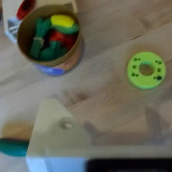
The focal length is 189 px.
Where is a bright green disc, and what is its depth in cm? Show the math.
Pixel: (146, 70)
Endpoints: (127, 70), (166, 70)
Apparent size = 166 - 127 = 39 px
Real size ≈ 9.2 cm
Distance from the camera = focal length * real size / apparent size = 189 * 9.2 / 39 = 44.6 cm
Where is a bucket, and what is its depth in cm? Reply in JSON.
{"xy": [49, 39], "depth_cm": 45.6}
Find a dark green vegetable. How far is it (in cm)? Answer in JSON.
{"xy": [11, 147], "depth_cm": 41.1}
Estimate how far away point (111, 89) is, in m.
0.470
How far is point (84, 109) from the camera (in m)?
0.454
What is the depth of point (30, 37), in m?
0.466
